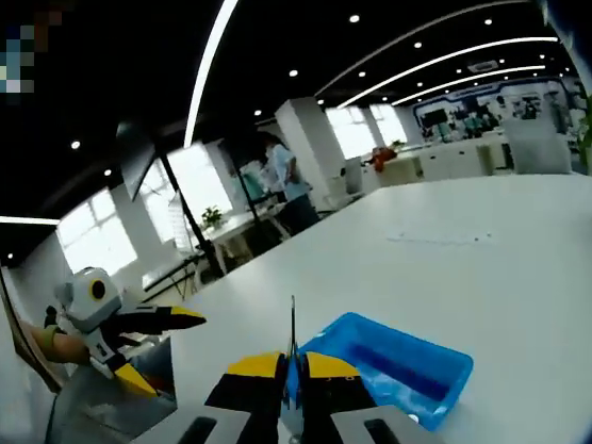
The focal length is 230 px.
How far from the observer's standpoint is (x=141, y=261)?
343.2 centimetres

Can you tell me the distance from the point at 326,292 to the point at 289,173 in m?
1.82

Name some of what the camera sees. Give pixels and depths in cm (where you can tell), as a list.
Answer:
- container (420, 384): 15.3 cm
- tweezers (293, 344)

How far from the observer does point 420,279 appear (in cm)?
32.8

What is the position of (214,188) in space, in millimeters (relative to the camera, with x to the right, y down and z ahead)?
(-1585, -668, 4185)

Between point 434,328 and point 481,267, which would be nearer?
point 434,328

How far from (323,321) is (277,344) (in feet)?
0.27

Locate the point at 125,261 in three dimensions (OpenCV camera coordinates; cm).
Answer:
(-318.4, 65.3, 326.8)

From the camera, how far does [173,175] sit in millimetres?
864

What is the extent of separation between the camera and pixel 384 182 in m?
2.80

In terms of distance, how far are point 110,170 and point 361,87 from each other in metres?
5.44

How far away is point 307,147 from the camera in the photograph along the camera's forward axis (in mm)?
3790

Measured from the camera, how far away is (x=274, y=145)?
2.15m

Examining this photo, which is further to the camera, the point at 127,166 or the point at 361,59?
the point at 361,59

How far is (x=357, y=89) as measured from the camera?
174.96 inches

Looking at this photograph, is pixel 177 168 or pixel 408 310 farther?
pixel 177 168

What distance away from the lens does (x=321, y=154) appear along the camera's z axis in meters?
3.85

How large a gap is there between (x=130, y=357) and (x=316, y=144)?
3.87 meters
